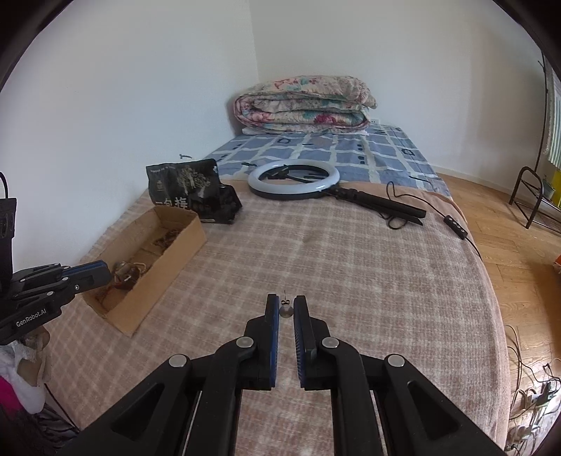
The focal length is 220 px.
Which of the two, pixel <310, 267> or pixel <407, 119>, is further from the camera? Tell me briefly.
Ranking pixel <310, 267> and pixel <407, 119> by depth, the farther comes out as pixel <407, 119>.
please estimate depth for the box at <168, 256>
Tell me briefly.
The camera is separated from the box at <168, 256> by 321 mm.
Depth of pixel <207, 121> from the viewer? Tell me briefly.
Seen from the camera, pixel <207, 121> lies at a depth of 890 mm.
